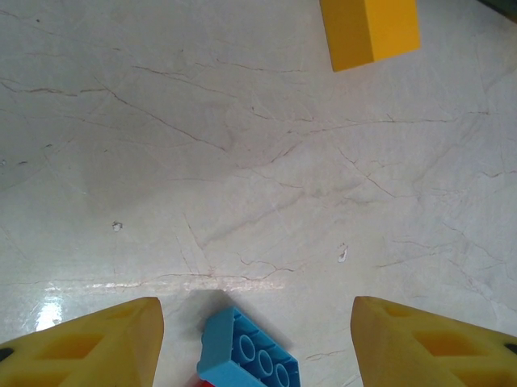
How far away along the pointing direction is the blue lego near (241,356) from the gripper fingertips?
36 millimetres or so.
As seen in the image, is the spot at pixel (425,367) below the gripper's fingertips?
Yes.
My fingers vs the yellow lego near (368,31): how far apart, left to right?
My estimate is 53 millimetres right.
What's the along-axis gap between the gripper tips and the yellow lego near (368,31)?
97 millimetres more.
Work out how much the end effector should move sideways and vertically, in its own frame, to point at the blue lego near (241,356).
Move 7 millimetres left and 67 millimetres down.
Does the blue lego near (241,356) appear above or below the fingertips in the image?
The blue lego near (241,356) appears below the fingertips in the image.
